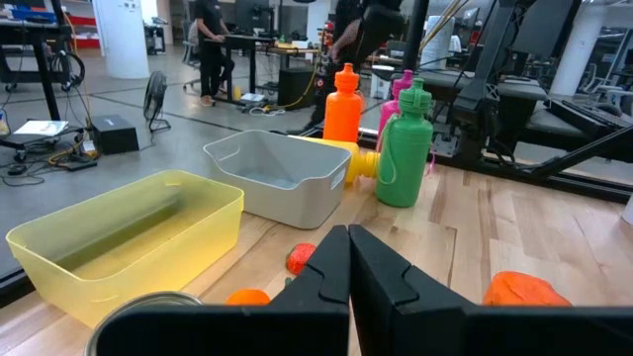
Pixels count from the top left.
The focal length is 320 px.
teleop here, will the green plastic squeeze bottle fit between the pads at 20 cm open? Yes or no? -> Yes
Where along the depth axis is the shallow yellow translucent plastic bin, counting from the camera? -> 36.2 cm
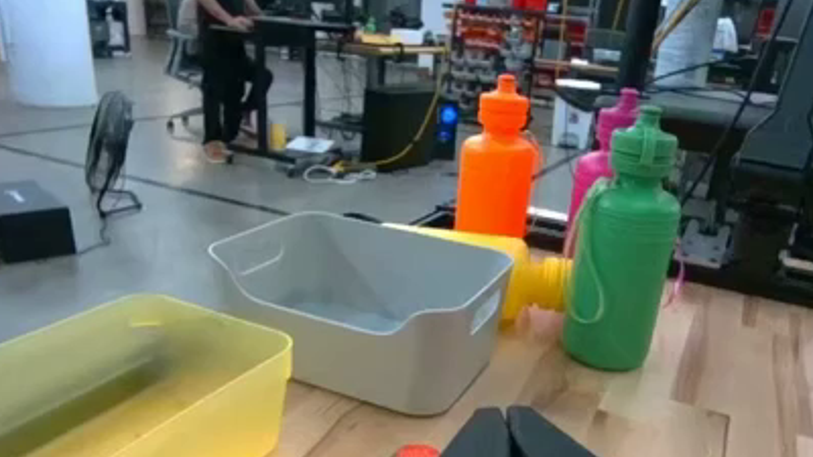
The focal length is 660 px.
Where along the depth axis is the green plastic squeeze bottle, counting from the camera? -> 46.7 cm
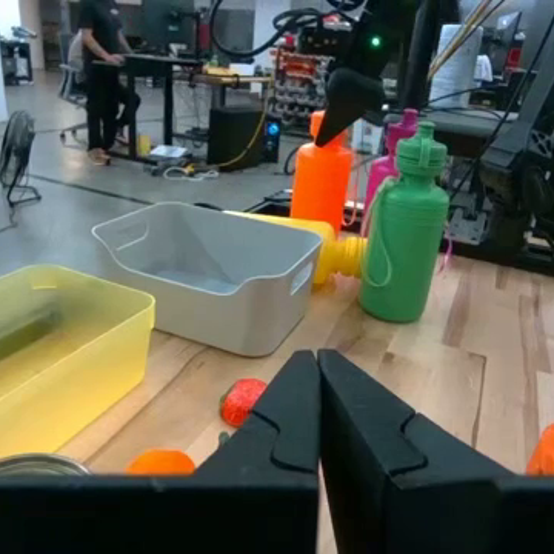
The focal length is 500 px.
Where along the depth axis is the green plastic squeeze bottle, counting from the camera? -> 46.8 cm
